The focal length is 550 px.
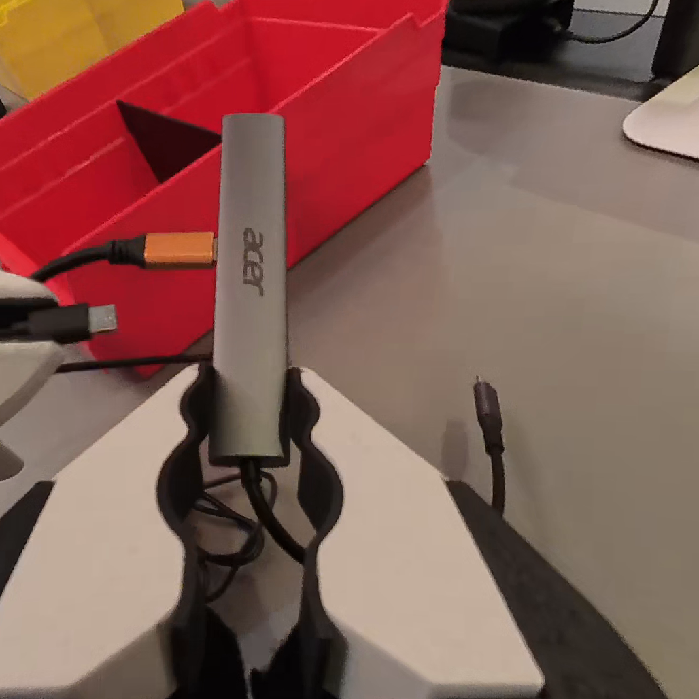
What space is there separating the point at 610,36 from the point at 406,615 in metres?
0.523

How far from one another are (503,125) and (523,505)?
1.038ft

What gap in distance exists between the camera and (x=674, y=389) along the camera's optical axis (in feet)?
0.903

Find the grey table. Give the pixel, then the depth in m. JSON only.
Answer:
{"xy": [593, 340], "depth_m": 0.302}

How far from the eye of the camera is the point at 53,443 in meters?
0.300

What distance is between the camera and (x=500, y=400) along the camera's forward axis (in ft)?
0.925

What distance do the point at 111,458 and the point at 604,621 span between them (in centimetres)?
7.9

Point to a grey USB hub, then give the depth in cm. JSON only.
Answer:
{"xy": [250, 269], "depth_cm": 16.0}

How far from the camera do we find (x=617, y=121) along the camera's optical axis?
436 mm

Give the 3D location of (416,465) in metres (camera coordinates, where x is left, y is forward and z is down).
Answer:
(-0.011, 0.099, 0.022)

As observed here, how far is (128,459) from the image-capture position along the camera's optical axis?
0.301 feet

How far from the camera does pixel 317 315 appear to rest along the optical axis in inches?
13.58

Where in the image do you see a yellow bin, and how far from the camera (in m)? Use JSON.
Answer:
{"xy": [78, 1], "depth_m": 0.741}

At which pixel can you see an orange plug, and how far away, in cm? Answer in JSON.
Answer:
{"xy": [179, 249], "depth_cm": 15.7}

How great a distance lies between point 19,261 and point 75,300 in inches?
4.92

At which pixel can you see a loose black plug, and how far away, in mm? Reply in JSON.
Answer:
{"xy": [485, 400], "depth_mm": 266}

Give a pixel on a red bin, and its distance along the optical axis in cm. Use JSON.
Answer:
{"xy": [346, 71], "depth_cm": 33.1}

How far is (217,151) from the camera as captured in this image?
0.286 meters

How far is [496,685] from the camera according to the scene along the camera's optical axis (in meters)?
0.062

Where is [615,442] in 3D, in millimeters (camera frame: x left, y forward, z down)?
(-112, 259, 44)
